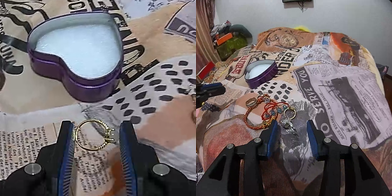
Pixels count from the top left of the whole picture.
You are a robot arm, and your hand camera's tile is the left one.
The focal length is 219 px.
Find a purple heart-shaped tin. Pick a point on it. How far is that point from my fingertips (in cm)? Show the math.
Where the fingertips would meet: pixel (97, 130), depth ~ 13.1 cm
Purple heart-shaped tin: pixel (89, 88), depth ~ 19.5 cm
Ahead = object depth - fingertip depth = 19.5 - 13.1 = 6.4 cm
Right of the fingertips ~ -0.8 cm
Down from the fingertips ~ -2.1 cm
Straight-line distance = sqrt(ahead**2 + right**2 + down**2) = sqrt(6.4**2 + (-0.8)**2 + (-2.1)**2) = 6.8 cm
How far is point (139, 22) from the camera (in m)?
0.290
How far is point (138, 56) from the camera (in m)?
0.241
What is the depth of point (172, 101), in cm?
17.1
